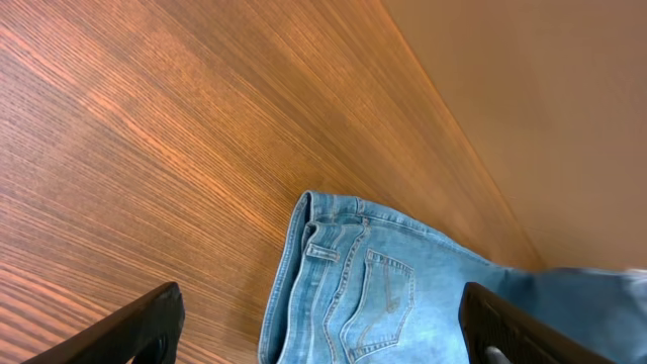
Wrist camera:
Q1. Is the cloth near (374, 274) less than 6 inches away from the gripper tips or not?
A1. No

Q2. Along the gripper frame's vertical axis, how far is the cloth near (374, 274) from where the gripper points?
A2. Down: 9.1 inches

